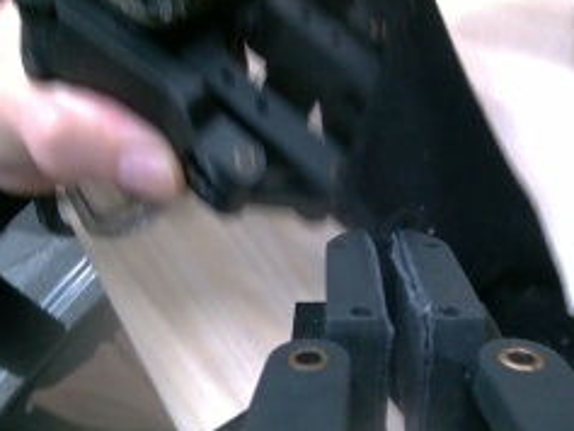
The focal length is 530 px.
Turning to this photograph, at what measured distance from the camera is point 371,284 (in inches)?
3.16

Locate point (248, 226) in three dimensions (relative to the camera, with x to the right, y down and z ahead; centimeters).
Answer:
(-1.4, 0.4, 20.5)

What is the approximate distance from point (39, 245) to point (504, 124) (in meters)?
1.59

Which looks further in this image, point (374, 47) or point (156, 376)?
point (156, 376)

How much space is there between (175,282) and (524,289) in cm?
14.6

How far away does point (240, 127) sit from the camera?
115 millimetres

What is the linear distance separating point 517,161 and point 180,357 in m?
0.13

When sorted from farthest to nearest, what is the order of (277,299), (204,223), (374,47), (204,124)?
1. (204,223)
2. (277,299)
3. (374,47)
4. (204,124)

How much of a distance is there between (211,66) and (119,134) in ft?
0.08

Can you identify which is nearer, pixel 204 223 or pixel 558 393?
pixel 558 393

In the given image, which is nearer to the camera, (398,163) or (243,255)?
(398,163)

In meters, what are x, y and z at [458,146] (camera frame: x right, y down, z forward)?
(0.037, -0.015, 0.112)

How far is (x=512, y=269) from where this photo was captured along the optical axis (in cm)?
10.1

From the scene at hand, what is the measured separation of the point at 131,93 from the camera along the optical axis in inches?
4.09

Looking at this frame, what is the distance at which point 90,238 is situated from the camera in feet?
0.83

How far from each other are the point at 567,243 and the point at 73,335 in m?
0.43

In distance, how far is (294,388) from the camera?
6.1cm

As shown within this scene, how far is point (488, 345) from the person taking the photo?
6.8 centimetres

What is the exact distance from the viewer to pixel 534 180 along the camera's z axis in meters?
0.15

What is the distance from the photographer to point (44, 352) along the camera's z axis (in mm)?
494

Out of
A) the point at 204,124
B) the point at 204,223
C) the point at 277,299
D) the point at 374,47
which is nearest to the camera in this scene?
the point at 204,124

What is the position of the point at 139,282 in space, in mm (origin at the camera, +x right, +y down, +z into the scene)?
(-60, 28, 221)

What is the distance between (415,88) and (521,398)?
7.8 cm
